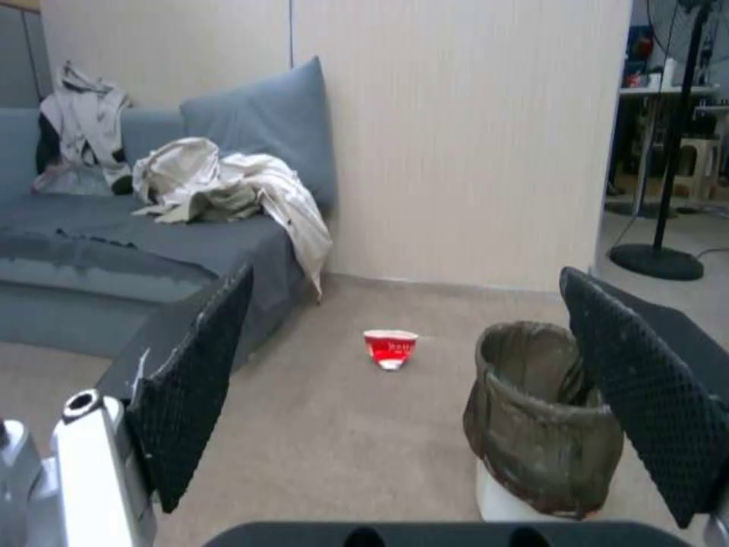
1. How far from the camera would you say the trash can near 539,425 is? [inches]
Roughly 21.5 in
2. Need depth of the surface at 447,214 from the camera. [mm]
Roughly 1583 mm
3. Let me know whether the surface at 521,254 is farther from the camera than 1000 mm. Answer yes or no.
Yes
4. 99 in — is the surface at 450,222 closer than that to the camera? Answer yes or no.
Yes
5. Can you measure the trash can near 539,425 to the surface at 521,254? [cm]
Roughly 112.5 cm
